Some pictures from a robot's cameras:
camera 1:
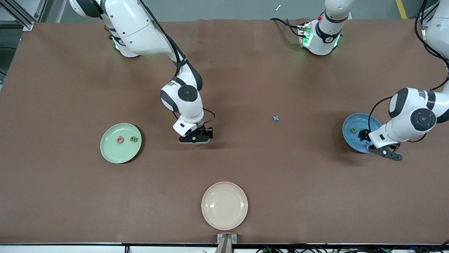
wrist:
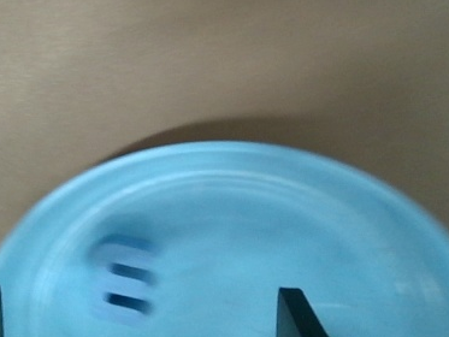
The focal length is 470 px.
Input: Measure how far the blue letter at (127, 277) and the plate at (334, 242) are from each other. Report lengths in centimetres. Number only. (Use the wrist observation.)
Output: 8.3
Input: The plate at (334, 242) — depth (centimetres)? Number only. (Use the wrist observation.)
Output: 18.8
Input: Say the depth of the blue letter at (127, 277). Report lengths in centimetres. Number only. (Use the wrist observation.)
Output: 18.8
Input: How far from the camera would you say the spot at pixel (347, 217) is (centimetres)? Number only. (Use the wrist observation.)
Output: 18.3
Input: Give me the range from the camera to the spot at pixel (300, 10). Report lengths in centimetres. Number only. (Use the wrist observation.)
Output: 16.4
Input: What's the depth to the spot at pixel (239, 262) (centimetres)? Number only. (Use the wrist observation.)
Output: 19.2
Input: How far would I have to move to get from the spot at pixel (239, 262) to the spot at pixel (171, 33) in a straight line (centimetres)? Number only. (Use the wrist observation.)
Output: 9.4
